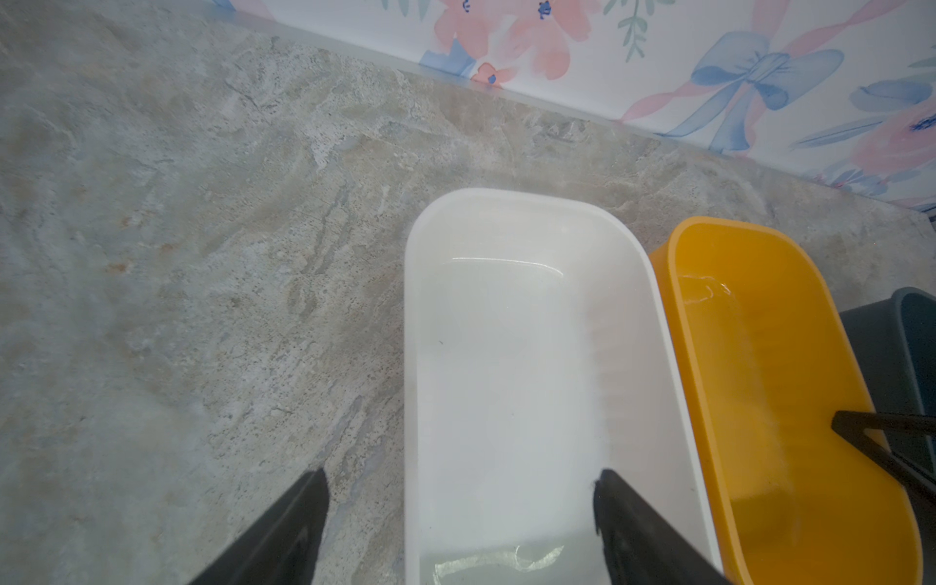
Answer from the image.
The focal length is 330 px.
### If a curtain were drawn across the photo starting from the right edge, would the smooth yellow-orange plastic tub near <810, 510> be hidden before the centre is?
Yes.

### Is the smooth yellow-orange plastic tub near <810, 510> more or less of a hazard to an arm working on the right side of the view than to one on the left?
More.

